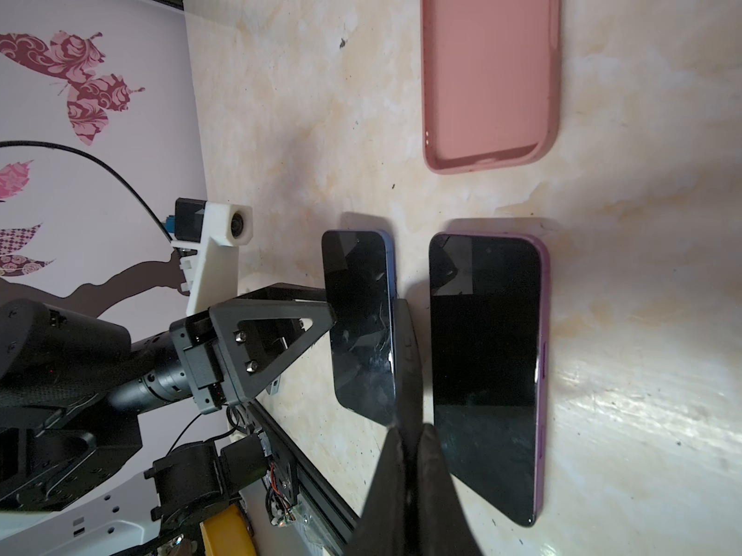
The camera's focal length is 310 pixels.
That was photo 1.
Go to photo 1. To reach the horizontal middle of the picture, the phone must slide left.
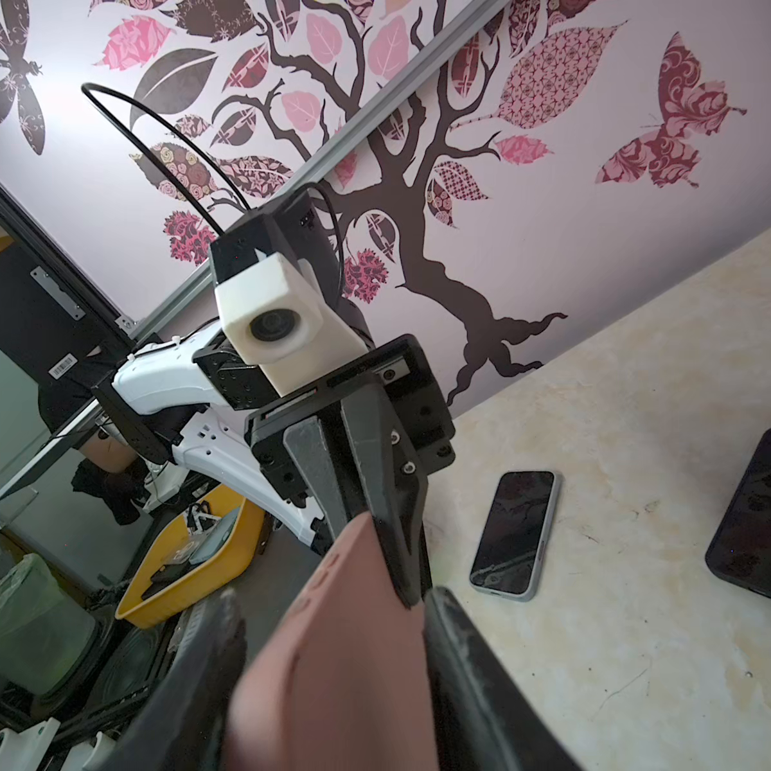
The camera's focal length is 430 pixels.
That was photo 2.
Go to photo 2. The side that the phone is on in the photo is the right.
